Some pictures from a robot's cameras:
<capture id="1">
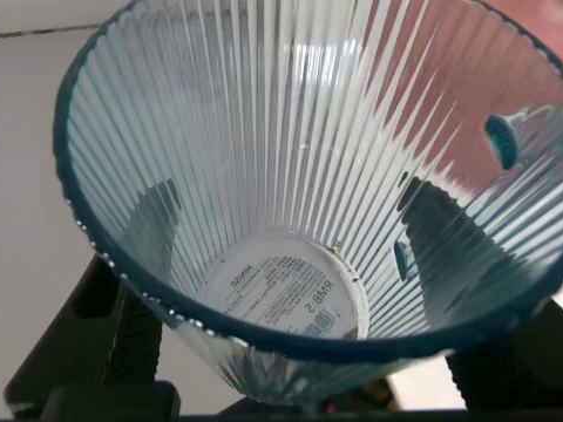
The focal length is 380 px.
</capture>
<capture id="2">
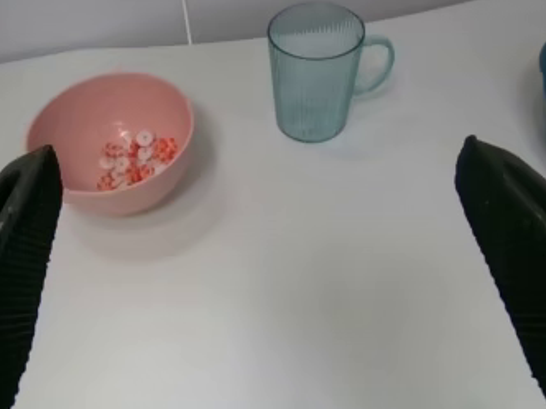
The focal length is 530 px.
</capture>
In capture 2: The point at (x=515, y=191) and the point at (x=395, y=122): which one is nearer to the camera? The point at (x=515, y=191)
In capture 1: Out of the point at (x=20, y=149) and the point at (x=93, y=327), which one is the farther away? The point at (x=20, y=149)
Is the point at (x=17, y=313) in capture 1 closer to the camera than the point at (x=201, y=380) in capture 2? Yes
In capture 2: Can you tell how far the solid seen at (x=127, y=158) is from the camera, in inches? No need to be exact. Approx. 20 inches
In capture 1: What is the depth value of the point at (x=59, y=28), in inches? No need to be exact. Approx. 15 inches
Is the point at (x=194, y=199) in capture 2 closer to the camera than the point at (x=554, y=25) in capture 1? No
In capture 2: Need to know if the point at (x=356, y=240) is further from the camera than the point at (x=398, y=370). Yes
